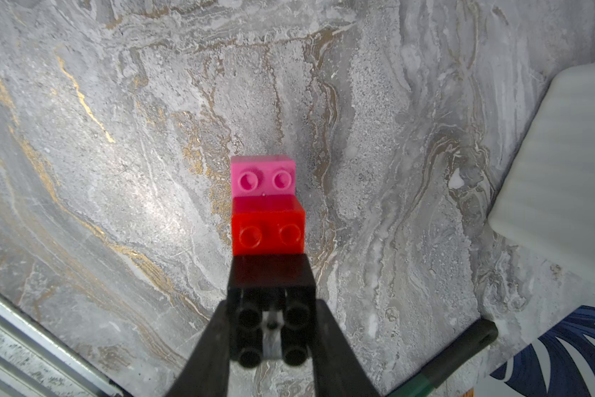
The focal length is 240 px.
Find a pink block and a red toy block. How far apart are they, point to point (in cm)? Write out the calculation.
Pink block: at (261, 175), depth ≈ 10.8 cm
Red toy block: at (269, 220), depth ≈ 9.8 cm
Offset in the image plane ≈ 1.7 cm
Depth offset = 10.8 − 9.8 = 1.0 cm
Distance = √(offset in the image plane² + depth offset²) = √(1.7² + 1.0²) = 2.0 cm
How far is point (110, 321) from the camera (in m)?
0.222
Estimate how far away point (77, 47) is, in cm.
16.9
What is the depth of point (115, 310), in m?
0.220
